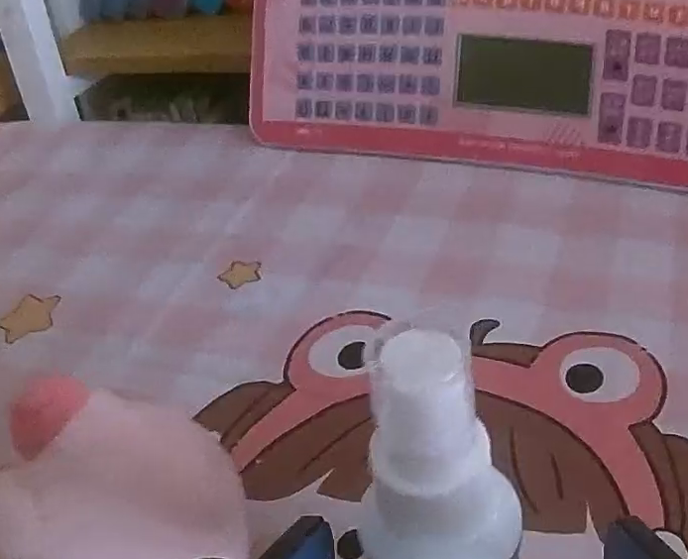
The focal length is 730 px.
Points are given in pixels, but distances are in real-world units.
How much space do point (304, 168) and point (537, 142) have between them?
0.125m

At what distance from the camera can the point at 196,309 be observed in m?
0.323

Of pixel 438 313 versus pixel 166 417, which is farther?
pixel 438 313

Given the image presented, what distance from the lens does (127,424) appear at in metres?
0.168

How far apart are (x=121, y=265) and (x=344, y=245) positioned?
0.373 ft

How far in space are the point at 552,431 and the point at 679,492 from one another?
4.8 centimetres

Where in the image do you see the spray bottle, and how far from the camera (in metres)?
[438,519], 0.126 metres

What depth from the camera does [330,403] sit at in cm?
26.6

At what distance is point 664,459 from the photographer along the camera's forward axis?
0.222 metres

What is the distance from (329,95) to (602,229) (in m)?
0.167

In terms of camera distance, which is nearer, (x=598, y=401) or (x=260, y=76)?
(x=598, y=401)

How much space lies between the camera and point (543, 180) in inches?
14.18

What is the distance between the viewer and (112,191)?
0.424 metres

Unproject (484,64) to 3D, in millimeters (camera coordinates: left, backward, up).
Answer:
(-68, -363, 110)

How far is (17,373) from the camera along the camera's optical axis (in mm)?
310

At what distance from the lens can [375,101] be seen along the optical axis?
39.2cm

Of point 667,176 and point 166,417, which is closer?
point 166,417

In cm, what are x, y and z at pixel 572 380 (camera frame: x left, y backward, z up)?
(-8.1, -25.6, -3.6)
